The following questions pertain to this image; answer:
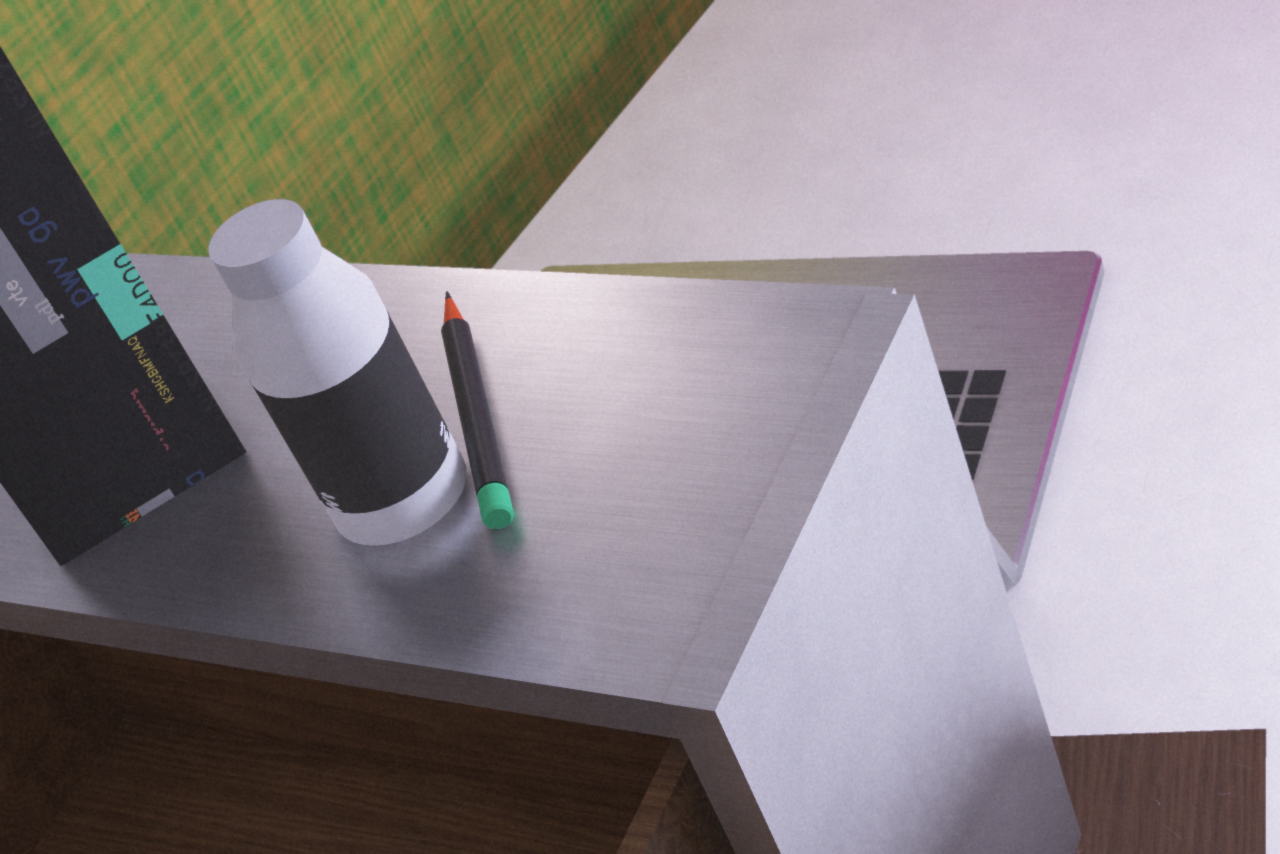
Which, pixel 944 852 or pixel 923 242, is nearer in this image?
pixel 944 852

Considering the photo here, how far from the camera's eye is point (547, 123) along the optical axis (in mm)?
1539

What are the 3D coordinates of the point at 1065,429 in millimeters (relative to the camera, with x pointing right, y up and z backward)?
(203, -1, -1059)

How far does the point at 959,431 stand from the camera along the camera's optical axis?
1.062 meters

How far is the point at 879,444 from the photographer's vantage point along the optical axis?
0.688m

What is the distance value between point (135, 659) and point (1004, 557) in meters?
0.377

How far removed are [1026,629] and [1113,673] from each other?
0.048 metres

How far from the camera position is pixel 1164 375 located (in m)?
1.064

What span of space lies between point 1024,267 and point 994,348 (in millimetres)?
60

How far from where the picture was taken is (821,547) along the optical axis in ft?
2.155

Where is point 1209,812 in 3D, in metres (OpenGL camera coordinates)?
(0.226, -0.153, -0.880)

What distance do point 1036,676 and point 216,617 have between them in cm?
40.2

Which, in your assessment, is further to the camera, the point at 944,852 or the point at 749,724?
the point at 944,852

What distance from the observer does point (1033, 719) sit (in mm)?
831

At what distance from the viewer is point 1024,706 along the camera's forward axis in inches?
32.35

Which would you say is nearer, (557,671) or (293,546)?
(557,671)

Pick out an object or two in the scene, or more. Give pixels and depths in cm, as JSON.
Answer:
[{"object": "pen", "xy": [475, 420], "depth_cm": 71.3}]

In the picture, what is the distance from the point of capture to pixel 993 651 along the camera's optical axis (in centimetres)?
78.9
